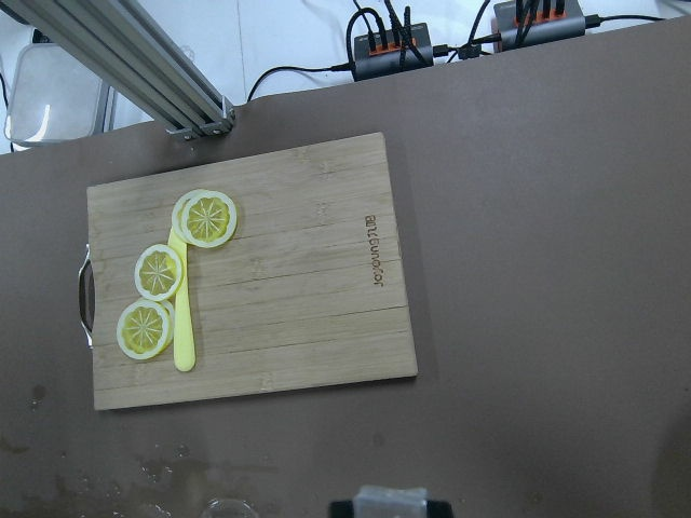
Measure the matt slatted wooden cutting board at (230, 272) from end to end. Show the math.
Physical size ≈ 31.9 cm
Endpoints: (97, 288), (398, 254)
Apparent size = √((398 - 97)² + (288 - 254)²) = 303 px
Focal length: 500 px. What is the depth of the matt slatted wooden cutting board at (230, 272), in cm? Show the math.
Depth = focal length × physical size / apparent size = 500 × 31.9 / 303 = 52.6 cm
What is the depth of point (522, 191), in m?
0.480
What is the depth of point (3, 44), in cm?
75.9
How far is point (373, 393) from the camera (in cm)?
47.6
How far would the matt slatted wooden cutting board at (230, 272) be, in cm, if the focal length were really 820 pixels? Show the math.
Depth = focal length × physical size / apparent size = 820 × 31.9 / 303 = 86.3 cm
